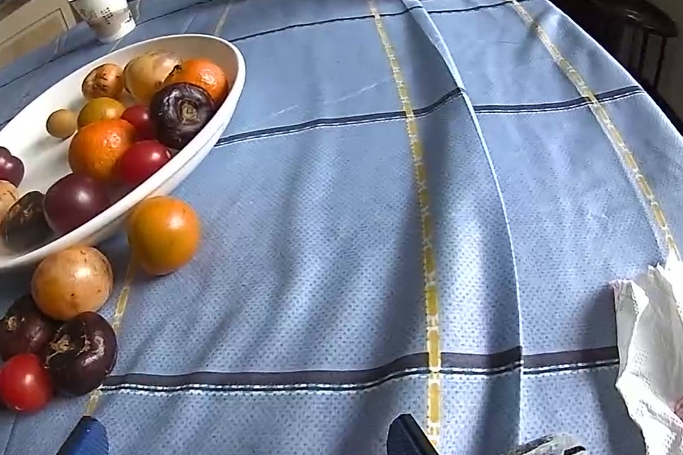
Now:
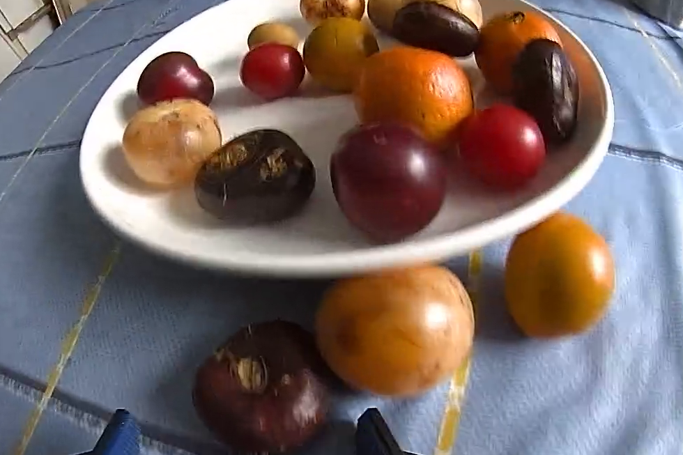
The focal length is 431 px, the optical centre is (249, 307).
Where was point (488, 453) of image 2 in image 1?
[130, 345]
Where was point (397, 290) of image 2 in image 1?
[52, 262]
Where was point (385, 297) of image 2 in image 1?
[47, 267]
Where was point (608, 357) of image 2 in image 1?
[217, 275]
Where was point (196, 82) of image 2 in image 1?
[10, 165]
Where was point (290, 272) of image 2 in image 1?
[15, 266]
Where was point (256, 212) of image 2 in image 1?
[22, 241]
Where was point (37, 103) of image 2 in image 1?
out of view
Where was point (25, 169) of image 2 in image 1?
out of view
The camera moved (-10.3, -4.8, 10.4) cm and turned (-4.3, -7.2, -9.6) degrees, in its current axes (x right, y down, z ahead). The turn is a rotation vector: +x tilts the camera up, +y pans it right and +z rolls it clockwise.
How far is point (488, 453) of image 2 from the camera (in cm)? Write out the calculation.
In image 1: (130, 345)
Lens distortion: too large to triangulate
Depth by eye ~ 10.7 cm
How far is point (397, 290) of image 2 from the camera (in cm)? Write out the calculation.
In image 1: (52, 262)
Lens distortion: too large to triangulate
Depth by eye ~ 10.2 cm
